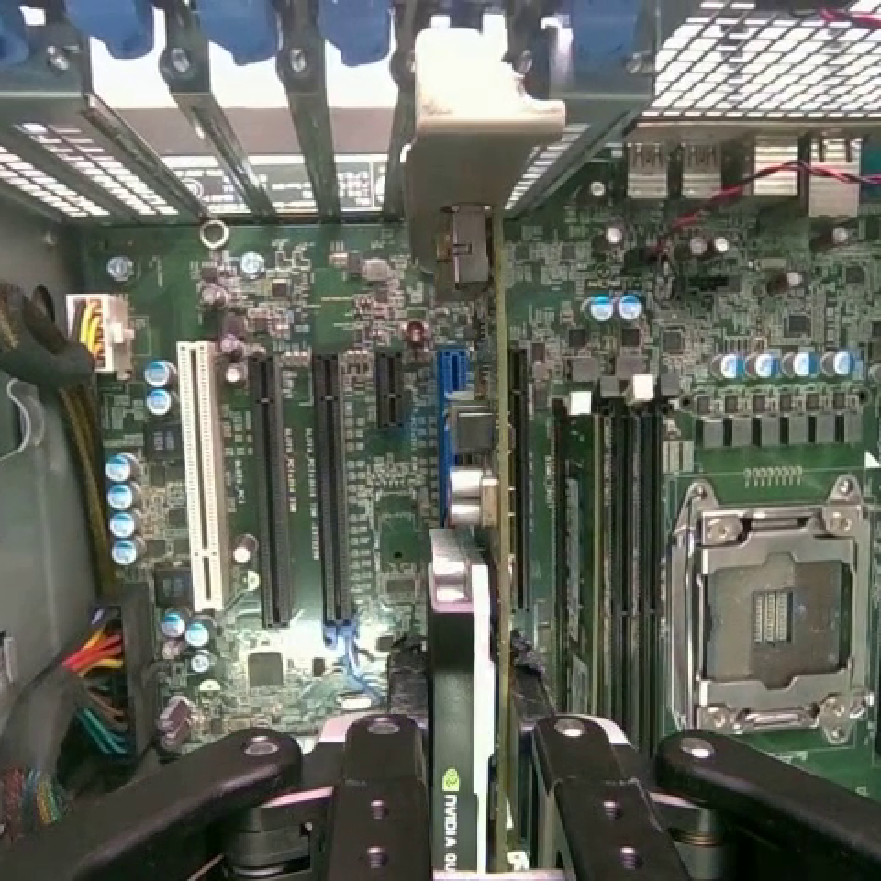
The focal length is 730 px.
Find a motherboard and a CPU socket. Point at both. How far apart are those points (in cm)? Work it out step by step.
Motherboard: pixel (720, 384), depth: about 25.2 cm
CPU socket: pixel (769, 579), depth: about 25.9 cm
Gap in the image plane: about 7.3 cm
Depth gap = 25.9 - 25.2 = 0.7 cm
Distance = sqrt(gap in the image plane^2 + depth gap^2) = sqrt(7.3^2 + 0.7^2) = 7.3 cm
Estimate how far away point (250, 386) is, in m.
0.232
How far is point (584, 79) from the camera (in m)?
0.131
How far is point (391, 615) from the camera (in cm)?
25.1
